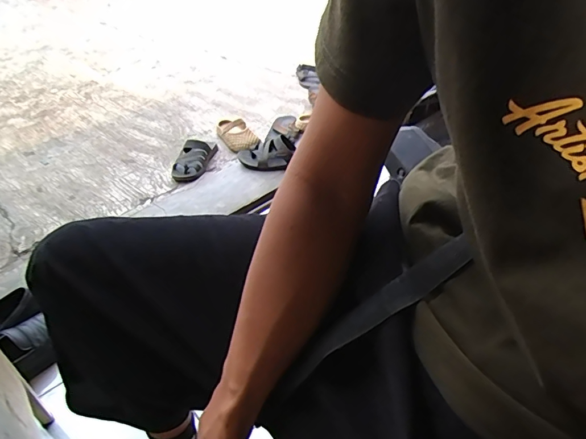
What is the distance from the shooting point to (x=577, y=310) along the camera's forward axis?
18.0cm

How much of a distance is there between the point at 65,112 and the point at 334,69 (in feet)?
5.65

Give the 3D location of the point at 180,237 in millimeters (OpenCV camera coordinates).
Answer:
(-112, 18, 422)

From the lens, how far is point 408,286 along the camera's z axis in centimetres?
30.2

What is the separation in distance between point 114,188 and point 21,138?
492 millimetres

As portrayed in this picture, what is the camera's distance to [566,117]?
0.17 meters

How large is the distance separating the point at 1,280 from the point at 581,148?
1.18 metres

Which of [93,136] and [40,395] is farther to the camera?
[93,136]

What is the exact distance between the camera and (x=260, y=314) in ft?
1.07

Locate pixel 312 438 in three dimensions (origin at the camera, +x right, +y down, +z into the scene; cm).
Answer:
(1.5, 17.5, 33.6)

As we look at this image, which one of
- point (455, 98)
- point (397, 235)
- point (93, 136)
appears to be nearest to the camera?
point (455, 98)

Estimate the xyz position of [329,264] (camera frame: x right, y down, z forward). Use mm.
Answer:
(28, 34, 324)

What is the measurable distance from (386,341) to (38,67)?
224.8 cm

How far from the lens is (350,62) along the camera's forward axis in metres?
0.25

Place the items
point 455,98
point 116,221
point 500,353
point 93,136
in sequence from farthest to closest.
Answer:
1. point 93,136
2. point 116,221
3. point 500,353
4. point 455,98

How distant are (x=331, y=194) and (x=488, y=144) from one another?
5.14 inches

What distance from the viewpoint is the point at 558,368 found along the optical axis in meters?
0.19

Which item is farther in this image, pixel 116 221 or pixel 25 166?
pixel 25 166

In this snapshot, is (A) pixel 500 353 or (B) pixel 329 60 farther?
(B) pixel 329 60

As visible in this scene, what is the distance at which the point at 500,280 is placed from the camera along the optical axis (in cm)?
20.7

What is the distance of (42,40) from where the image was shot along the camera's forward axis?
2.20 metres

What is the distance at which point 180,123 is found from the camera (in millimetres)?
1653

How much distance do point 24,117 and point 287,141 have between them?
3.389ft
